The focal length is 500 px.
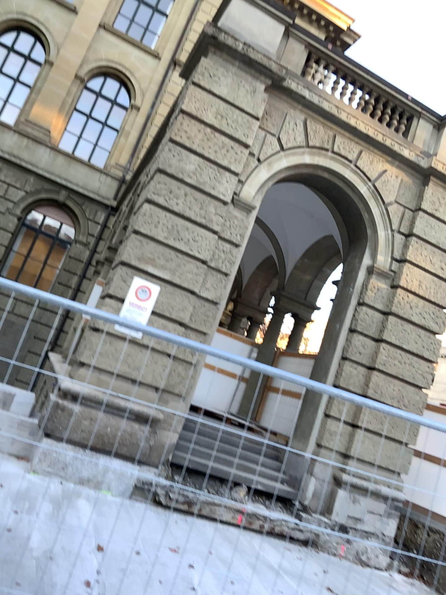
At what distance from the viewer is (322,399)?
7.64 feet

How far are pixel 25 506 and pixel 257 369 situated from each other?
3.74ft

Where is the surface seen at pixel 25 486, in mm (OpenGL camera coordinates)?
(-818, -808, -2066)

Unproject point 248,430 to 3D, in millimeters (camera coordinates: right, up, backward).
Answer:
(120, -635, -2275)

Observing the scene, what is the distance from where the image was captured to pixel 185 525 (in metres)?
2.19

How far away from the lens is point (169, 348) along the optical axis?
226 centimetres

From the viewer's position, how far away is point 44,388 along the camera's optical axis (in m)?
2.17

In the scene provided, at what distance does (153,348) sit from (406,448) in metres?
1.29

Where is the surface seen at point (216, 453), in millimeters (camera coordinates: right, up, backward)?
(-28, -725, -2225)

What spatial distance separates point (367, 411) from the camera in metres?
2.34

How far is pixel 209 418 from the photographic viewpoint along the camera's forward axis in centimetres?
226

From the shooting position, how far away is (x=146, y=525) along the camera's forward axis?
85.6 inches

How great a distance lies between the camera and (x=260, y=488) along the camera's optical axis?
2.23 meters

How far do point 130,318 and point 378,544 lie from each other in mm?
1522

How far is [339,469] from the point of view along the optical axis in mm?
2279

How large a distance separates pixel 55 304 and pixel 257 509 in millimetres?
1277
